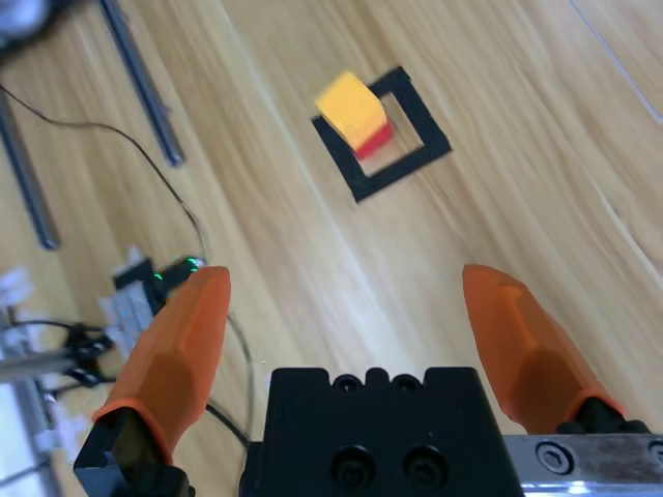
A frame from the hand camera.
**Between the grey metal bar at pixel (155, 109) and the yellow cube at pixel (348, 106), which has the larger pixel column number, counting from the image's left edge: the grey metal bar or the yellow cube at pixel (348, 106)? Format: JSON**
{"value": "the yellow cube"}

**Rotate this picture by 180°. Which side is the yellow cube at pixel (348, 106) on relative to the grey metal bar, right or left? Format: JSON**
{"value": "left"}

